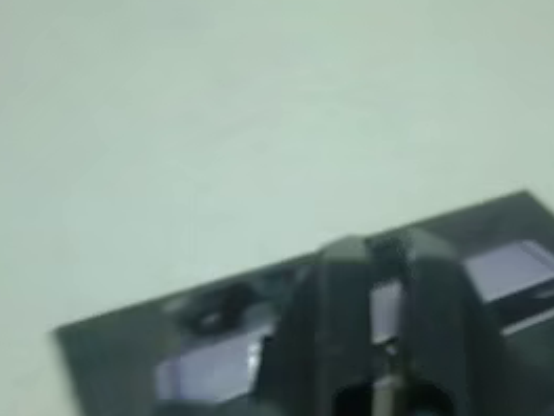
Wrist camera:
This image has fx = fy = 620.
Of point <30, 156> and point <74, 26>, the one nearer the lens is point <30, 156>.
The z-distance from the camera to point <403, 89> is 9.5 inches.
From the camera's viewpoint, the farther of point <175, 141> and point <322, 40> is point <322, 40>.
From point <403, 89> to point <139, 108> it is 3.8 inches.
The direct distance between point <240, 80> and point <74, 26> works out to 3.3 inches.
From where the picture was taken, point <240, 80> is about 9.8 inches away.
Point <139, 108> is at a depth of 9.2 inches.
